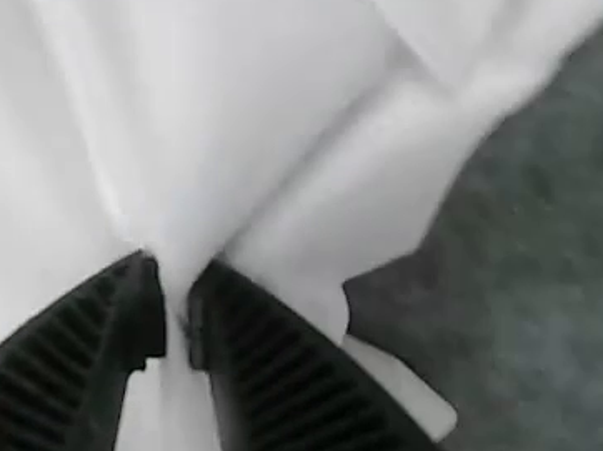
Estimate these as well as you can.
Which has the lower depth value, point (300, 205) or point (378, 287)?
Point (300, 205)
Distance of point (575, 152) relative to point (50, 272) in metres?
0.104 m
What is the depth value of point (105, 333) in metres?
0.106 m
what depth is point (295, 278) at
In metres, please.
0.150 m
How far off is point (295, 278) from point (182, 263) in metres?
0.024 m
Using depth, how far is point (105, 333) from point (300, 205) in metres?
0.048 m
